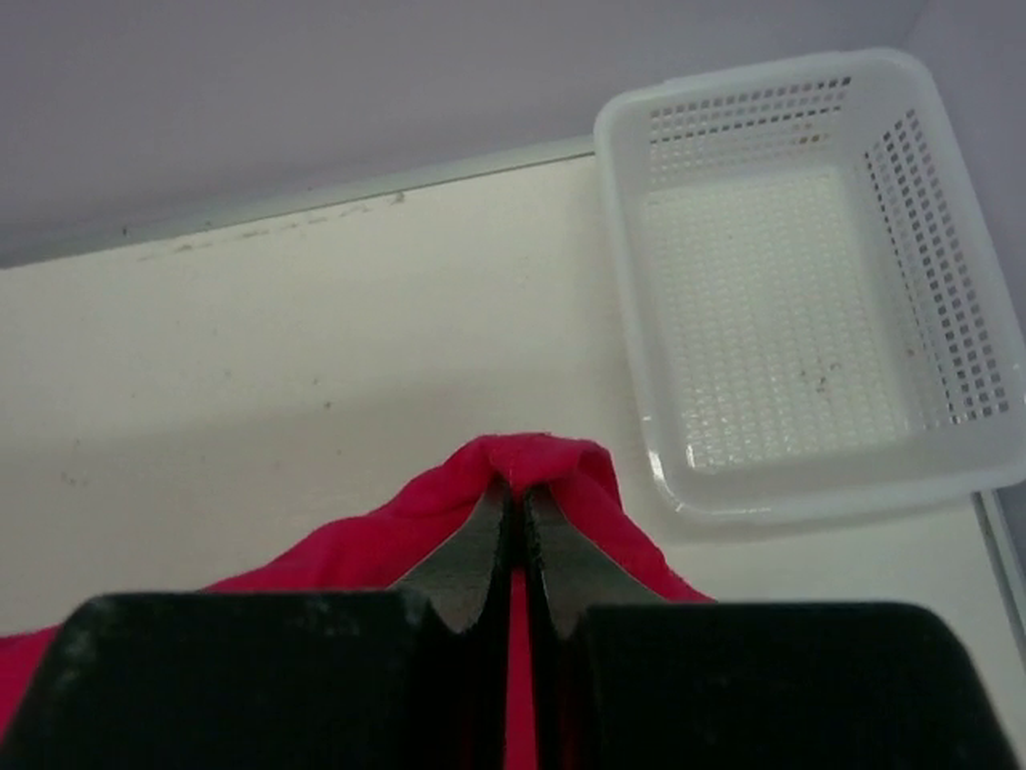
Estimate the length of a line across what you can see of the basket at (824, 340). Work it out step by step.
Actual span ≈ 26.6 cm
Edges: (625, 321), (995, 257)
Span in the image = √((995 − 625)² + (321 − 257)²) = 375 px
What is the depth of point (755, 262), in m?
0.569
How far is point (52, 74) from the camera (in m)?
0.477
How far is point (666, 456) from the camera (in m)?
0.446
